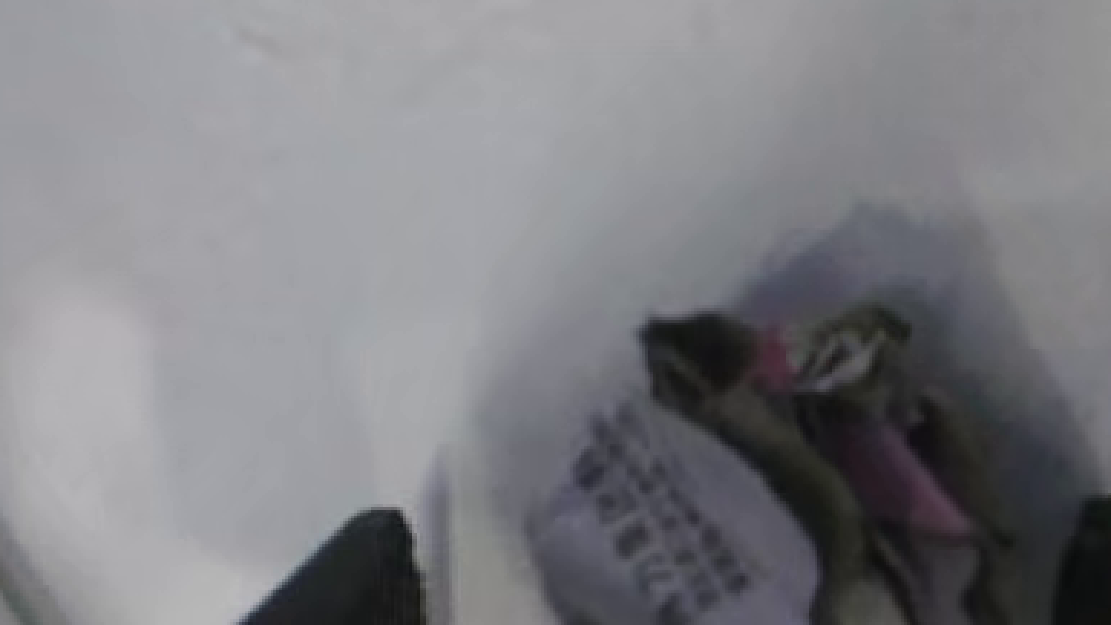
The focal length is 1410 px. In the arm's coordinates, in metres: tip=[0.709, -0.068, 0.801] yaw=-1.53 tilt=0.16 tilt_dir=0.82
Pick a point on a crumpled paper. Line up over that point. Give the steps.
Crumpled paper: pixel (744, 565)
Where the gripper would land: (731, 543)
Offset right in the picture ~ 0.002 m
Offset up in the picture ~ 0.011 m
Picture right, in the arm's axes = (cos(yaw), sin(yaw)) = (cos(-1.53), sin(-1.53)) = (0.041, -0.999)
Picture up, in the arm's axes = (-sin(yaw), cos(yaw)) = (0.999, 0.041)
Move = offset right * picture right + offset up * picture up = 0.002 * (0.041, -0.999) + 0.011 * (0.999, 0.041) = (0.011, -0.002) m
Target = tip + move = (0.709, -0.068) + (0.011, -0.002) = (0.720, -0.070) m
Distance to move = sqrt(0.011**2 + (-0.002)**2) = 0.011 m
Lined up before moving (within 0.02 m)? 0.011 < 0.02, so yes
